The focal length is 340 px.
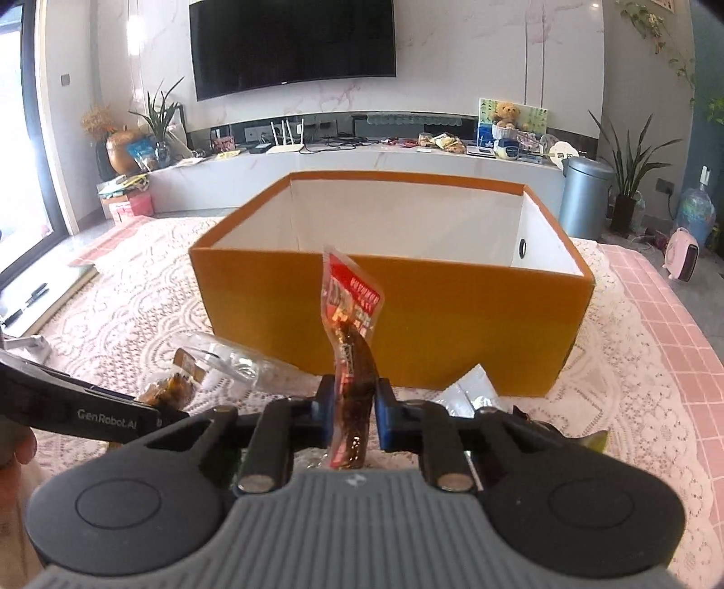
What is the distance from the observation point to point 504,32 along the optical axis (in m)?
1.19

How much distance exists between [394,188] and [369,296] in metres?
0.27

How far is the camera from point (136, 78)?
160.4cm

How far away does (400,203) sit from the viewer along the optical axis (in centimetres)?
38.5

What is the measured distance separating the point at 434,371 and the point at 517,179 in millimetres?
1535

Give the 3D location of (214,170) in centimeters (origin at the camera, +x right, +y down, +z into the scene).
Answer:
(-82.1, -77.2, 171.5)

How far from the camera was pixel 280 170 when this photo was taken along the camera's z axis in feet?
5.46

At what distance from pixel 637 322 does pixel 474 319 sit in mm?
283

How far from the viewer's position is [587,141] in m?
1.42

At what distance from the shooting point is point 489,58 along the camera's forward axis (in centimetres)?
130.1

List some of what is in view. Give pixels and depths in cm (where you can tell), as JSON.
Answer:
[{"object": "snack bag", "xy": [172, 385], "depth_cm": 18.8}, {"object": "white packet", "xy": [469, 393], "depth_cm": 22.0}, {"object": "red packet", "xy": [351, 344], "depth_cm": 12.9}, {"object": "cluttered counter", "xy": [362, 162]}, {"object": "orange box", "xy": [452, 326], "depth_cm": 22.0}, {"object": "TV", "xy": [293, 41], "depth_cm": 135.0}]

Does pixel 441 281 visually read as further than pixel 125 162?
No

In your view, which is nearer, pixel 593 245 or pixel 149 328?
pixel 149 328

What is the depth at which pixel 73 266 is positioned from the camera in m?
0.50

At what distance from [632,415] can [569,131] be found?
1.85 meters

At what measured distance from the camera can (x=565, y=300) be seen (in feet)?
0.62

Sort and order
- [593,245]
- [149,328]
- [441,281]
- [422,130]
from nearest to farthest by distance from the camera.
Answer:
1. [441,281]
2. [149,328]
3. [593,245]
4. [422,130]

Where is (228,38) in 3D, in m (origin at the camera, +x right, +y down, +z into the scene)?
(-0.726, -1.497, 1.359)
